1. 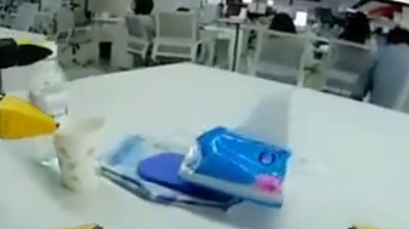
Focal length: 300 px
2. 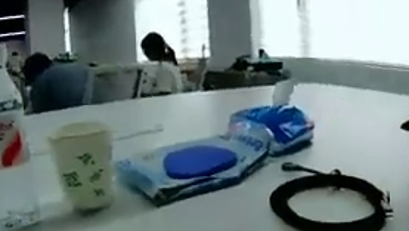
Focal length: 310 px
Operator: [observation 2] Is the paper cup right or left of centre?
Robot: left
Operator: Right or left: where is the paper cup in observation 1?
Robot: left
